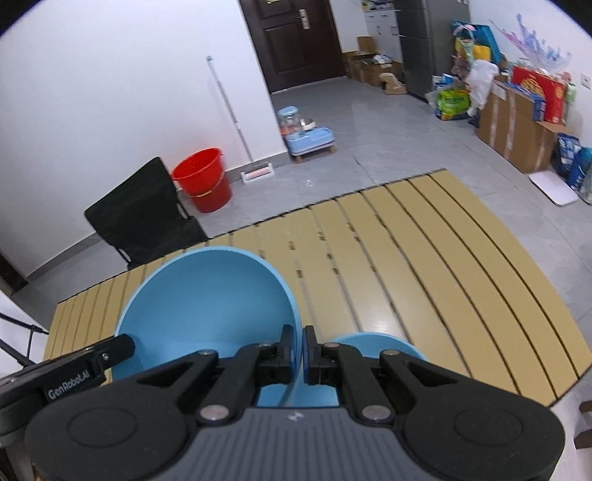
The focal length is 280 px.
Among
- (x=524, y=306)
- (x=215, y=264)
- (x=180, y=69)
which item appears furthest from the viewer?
(x=180, y=69)

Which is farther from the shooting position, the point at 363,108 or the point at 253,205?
the point at 363,108

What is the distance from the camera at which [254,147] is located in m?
1.591

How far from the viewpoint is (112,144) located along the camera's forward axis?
133.0cm

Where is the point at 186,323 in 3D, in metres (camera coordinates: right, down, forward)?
(-0.082, 0.042, 0.187)

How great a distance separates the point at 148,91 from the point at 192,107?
0.302 meters

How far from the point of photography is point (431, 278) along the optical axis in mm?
395

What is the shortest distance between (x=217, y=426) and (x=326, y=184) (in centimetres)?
151.3

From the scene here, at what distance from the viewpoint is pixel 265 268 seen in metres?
0.159

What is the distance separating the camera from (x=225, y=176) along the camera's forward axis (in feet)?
5.020

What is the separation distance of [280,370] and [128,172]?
1928mm

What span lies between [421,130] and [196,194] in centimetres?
161.4

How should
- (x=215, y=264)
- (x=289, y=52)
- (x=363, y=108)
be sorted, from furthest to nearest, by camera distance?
(x=289, y=52)
(x=363, y=108)
(x=215, y=264)

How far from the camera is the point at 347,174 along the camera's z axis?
1498 millimetres

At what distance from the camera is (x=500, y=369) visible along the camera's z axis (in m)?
0.274

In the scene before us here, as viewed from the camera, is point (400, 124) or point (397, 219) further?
point (400, 124)

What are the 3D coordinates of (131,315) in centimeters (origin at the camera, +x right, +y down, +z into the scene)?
(-11.6, 3.4, 16.3)

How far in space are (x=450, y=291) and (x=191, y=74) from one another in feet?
5.214

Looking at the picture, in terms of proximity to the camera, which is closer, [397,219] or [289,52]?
[397,219]

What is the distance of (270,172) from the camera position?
1.656m

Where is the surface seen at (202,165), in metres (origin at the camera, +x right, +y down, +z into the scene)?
(-0.600, -0.631, 1.570)

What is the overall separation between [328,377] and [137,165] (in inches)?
74.50

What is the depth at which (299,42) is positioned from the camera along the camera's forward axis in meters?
2.728
